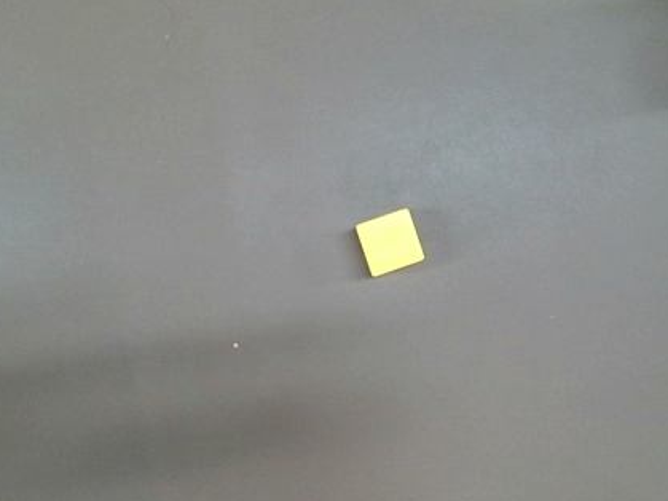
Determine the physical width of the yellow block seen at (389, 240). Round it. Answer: 5 cm.
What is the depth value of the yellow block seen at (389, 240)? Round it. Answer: 55 cm.
